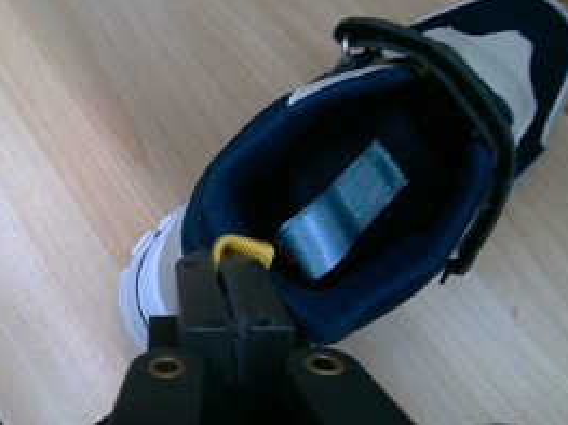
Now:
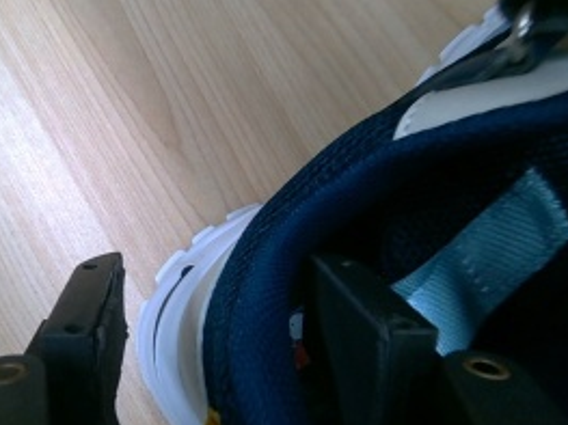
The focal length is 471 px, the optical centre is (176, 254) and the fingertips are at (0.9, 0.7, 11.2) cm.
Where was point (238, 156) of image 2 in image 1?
[189, 165]
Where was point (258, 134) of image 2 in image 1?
[203, 150]
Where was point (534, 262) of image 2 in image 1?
[385, 198]
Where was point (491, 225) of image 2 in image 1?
[355, 173]
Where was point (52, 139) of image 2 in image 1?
[48, 156]
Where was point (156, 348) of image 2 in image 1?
[139, 289]
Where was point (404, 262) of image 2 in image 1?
[305, 197]
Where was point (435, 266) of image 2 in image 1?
[322, 200]
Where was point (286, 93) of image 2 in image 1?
[221, 122]
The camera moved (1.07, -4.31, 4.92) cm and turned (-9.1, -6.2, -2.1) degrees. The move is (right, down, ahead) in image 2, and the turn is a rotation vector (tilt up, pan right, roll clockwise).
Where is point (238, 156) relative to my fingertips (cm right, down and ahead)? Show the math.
Same point in image 1: (189, 165)
Lens distortion: small
Without the rotation = (189, 165) rotated by (9.1, 6.2, 2.1) degrees = (247, 85)
Shift in y = 85 - 156 = -71 px
Pixels from centre = 85 - 254 = -169 px
Depth = (focal length * move down - pixels from centre * move ahead) / shift = (471 * (-4.31) - (-169) * 4.92) / (-71) = (-2030.01 - (-831.48)) / (-71) = -1198.53 / (-71) = 16.9 cm
Right of the camera = (x - centre x) * depth / focal length = (238 - 176) * 16.9 / 471 = 2.2 cm
Down from the camera = (y - centre y) * depth / focal length = (156 - 254) * 16.9 / 471 = -3.5 cm
From the fingertips = (right, down, depth) - fingertips = (2.2, -3.5, 16.9) - (0.9, 0.7, 11.2) = (1.3, -4.2, 5.7) cm
Between the fingers? no
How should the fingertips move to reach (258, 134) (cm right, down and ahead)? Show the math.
Same point in image 1: (203, 150)
Lens distortion: small
Without the rotation = (203, 150) rotated by (9.1, 6.2, 2.1) degrees = (263, 68)
Shift in y = 68 - 134 = -66 px
Pixels from centre = 68 - 254 = -186 px
Depth = (focal length * move down - pixels from centre * move ahead) / shift = (471 * (-4.31) - (-186) * 4.92) / (-66) = (-2030.01 - (-915.12)) / (-66) = -1114.89 / (-66) = 16.9 cm
Right of the camera = (x - centre x) * depth / focal length = (258 - 176) * 16.9 / 471 = 2.9 cm
Down from the camera = (y - centre y) * depth / focal length = (134 - 254) * 16.9 / 471 = -4.3 cm
From the fingertips = (right, down, depth) - fingertips = (2.9, -4.3, 16.9) - (0.9, 0.7, 11.2) = (2.0, -5.0, 5.7) cm
Between the fingers? no
